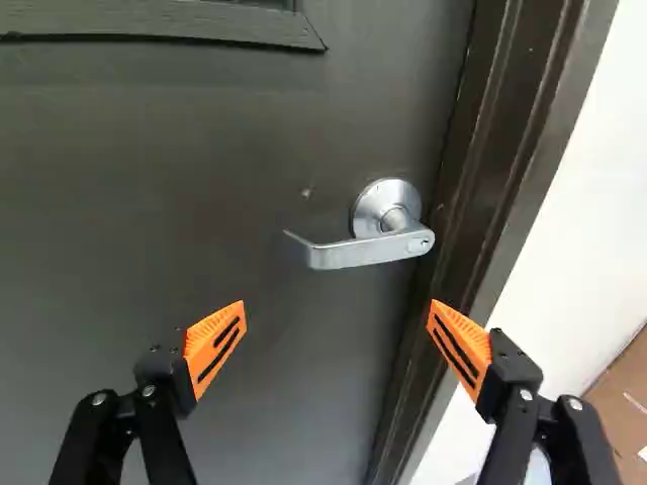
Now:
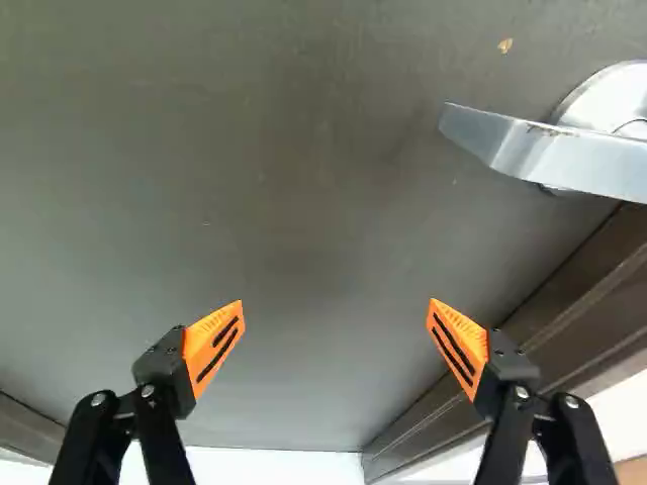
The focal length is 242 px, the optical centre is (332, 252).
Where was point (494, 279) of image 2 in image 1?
[378, 306]
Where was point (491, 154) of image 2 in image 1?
[309, 261]
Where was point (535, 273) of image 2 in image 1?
[401, 293]
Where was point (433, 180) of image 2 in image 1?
[302, 263]
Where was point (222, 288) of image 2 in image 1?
hidden
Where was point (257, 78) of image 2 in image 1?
[163, 244]
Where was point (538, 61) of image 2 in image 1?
[328, 194]
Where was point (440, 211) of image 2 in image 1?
[317, 278]
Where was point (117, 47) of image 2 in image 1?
[59, 251]
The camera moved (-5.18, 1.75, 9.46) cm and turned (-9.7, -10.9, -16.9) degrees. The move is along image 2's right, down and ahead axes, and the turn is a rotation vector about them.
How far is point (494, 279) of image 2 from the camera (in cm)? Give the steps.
In image 1: (378, 306)
Lens distortion: small
With the camera's turn undone = (378, 306) rotated by (9.7, 10.9, 16.9) degrees = (413, 284)
Parallax in x = 413 - 494 = -81 px
Pixels from centre = 413 - 332 = 81 px
Depth = (focal length * move right - pixels from centre * move ahead) / parallax = (242 * (-5.18) - 81 * 9.46) / (-81) = (-1253.56 - 766.26) / (-81) = -2019.82 / (-81) = 24.9 cm
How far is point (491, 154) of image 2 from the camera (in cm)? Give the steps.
In image 1: (309, 261)
Lens distortion: small
With the camera's turn undone = (309, 261) rotated by (9.7, 10.9, 16.9) degrees = (359, 220)
Parallax in x = 359 - 491 = -132 px
Pixels from centre = 359 - 332 = 27 px
Depth = (focal length * move right - pixels from centre * move ahead) / parallax = (242 * (-5.18) - 27 * 9.46) / (-132) = (-1253.56 - 255.42) / (-132) = -1508.98 / (-132) = 11.4 cm
